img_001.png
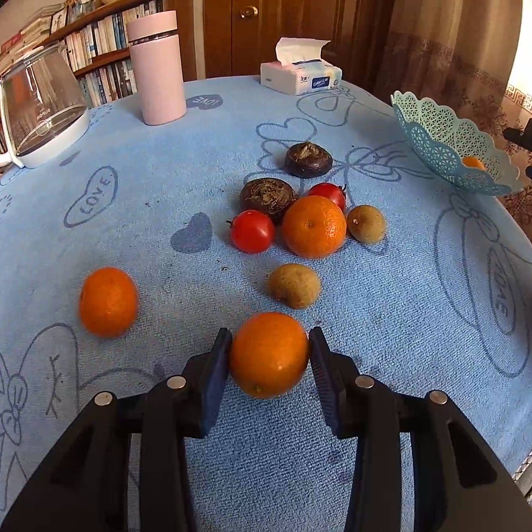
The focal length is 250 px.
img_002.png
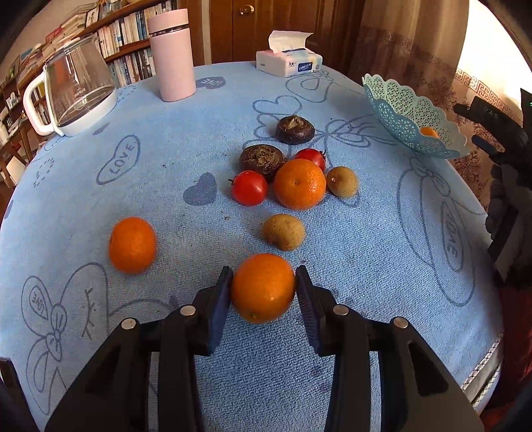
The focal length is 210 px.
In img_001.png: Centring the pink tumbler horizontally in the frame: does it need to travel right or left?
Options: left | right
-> right
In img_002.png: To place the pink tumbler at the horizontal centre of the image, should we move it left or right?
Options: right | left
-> right
